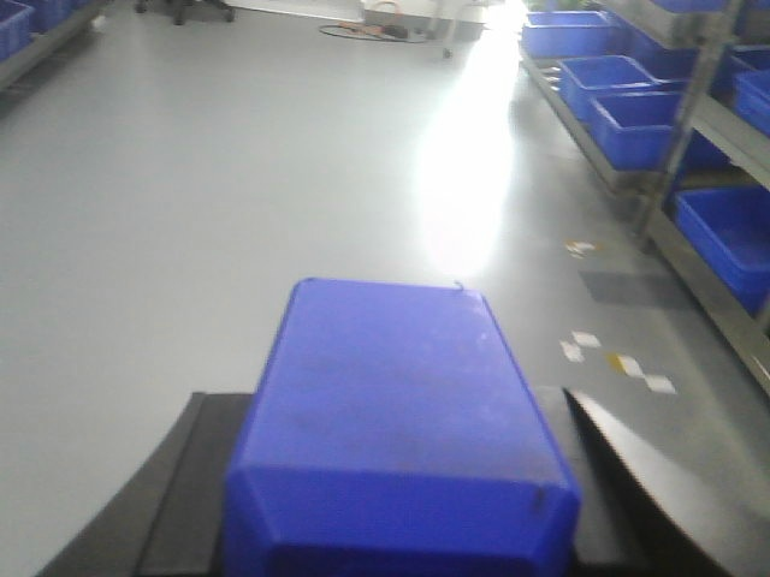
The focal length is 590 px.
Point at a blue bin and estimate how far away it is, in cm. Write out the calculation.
Location: (397, 453)
Opposite edges: (242, 427), (546, 427)
Span in the image = 546 - 242 = 304 px
Physical span ≈ 4.1 cm
Depth = focal length × physical span / span in the image = 590 × 4.1 / 304 = 8.0 cm
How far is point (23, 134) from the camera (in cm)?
236.3
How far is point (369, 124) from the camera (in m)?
2.85
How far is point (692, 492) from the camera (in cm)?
8.1
